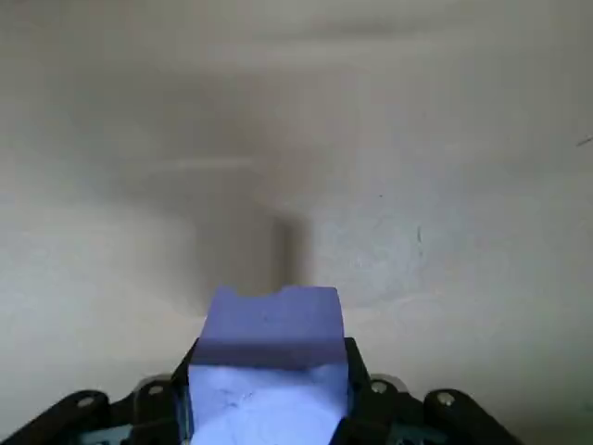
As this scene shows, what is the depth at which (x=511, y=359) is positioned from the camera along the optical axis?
0.808 feet

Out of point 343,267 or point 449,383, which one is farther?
point 449,383

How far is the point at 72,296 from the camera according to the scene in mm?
213

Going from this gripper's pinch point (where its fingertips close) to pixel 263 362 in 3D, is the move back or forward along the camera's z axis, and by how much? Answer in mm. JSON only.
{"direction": "back", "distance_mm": 31}

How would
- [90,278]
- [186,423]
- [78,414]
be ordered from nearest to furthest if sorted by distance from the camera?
[78,414] < [186,423] < [90,278]

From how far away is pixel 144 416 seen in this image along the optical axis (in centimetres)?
9.3

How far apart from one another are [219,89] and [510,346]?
24.7 centimetres

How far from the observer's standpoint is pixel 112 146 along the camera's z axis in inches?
7.35

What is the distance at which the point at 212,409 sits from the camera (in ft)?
0.40

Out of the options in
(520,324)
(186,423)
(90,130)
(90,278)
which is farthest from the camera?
(520,324)

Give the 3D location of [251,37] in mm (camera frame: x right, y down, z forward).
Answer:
(-23, -91, 174)

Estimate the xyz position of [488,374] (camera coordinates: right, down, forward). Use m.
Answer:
(0.134, 0.105, 0.249)

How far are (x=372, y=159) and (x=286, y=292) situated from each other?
0.09m

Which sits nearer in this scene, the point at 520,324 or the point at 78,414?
the point at 78,414

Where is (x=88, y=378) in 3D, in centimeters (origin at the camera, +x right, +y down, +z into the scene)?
(-13.7, 10.1, 23.2)

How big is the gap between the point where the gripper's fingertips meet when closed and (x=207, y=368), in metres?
0.04

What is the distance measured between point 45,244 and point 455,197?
0.23 meters

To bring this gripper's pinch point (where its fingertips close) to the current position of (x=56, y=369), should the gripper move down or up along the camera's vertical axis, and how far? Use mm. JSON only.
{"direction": "down", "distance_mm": 39}

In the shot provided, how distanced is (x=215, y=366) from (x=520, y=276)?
19.9 cm

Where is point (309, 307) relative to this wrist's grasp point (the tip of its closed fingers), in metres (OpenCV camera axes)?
(0.014, -0.018, 0.004)

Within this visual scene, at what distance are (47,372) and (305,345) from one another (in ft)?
0.64

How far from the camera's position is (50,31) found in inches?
6.64

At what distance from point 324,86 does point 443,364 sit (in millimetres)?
197

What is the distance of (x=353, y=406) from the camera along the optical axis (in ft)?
0.36

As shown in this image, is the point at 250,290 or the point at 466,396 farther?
the point at 250,290

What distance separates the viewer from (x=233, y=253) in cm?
21.0

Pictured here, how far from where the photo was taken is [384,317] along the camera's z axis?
229 millimetres
